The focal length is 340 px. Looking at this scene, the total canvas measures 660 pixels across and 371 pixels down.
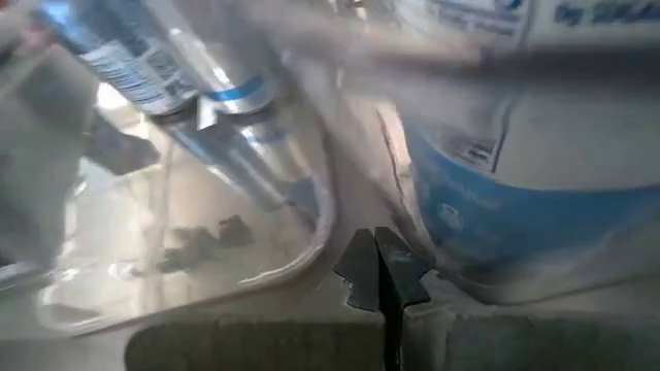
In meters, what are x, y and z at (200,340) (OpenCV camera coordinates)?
(-0.014, 0.016, 0.035)

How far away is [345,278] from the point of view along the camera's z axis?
71 millimetres

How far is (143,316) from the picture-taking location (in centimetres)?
14.4

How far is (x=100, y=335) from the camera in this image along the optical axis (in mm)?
144

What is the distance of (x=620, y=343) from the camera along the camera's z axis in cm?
3.5

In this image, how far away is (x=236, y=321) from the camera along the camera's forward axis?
0.036m

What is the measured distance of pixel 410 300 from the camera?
64mm

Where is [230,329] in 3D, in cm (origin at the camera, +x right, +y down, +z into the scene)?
(-1.1, 1.5, 3.5)

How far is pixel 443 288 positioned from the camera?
6.8 cm

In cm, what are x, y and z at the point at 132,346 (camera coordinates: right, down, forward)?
(-2.2, 1.7, 3.6)

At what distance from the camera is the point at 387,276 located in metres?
0.077

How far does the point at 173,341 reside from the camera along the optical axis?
0.035 metres
